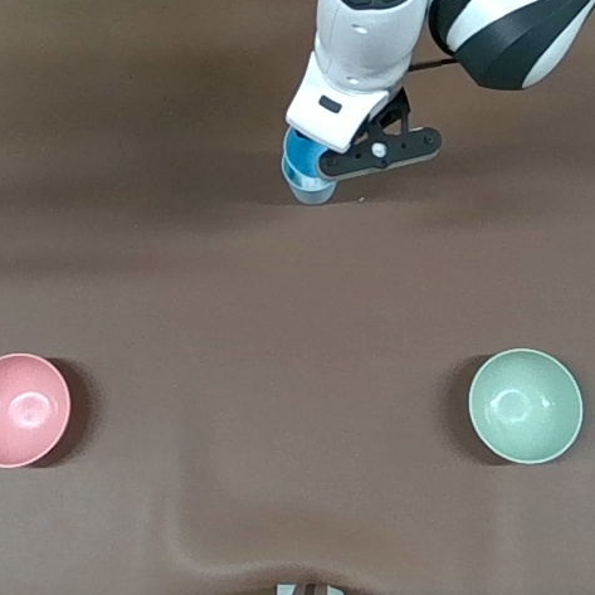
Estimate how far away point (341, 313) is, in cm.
107.1
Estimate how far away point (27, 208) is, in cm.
113.8
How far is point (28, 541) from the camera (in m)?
0.989
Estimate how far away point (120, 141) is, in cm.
116.7
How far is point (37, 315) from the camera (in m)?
1.084
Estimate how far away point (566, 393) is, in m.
1.000
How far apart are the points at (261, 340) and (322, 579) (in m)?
0.290
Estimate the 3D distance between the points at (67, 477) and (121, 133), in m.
0.463
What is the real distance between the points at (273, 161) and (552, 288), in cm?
40.9
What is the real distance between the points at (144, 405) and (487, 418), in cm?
42.6
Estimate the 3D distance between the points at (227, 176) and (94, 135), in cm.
20.0
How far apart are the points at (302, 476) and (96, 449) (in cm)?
25.6
